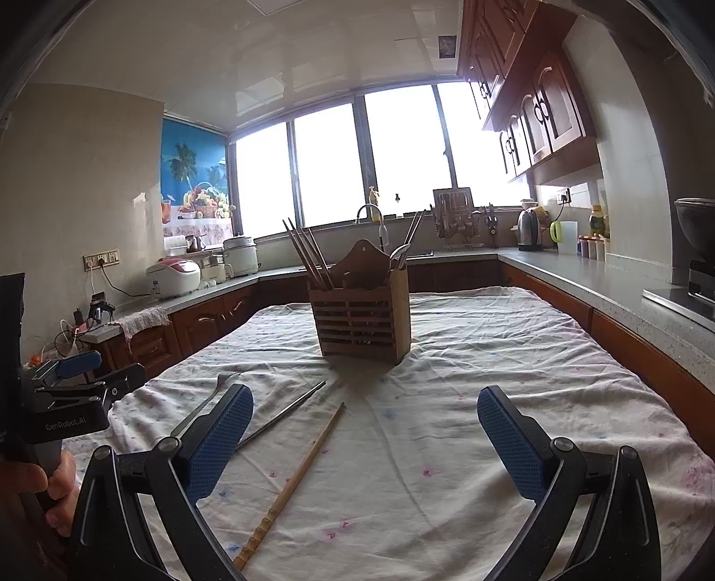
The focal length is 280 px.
**Question:** Work out how far the spot at pixel (367,503) is from the camera's viewpoint.
**Answer:** 17.0 cm

**Question:** Could you estimate how far the spot at pixel (310,483) is from the camera?
**Answer:** 19.6 cm

**Question:** How far away does the spot at pixel (431,487) sit from the point where this was shot?
**Answer:** 17.6 cm

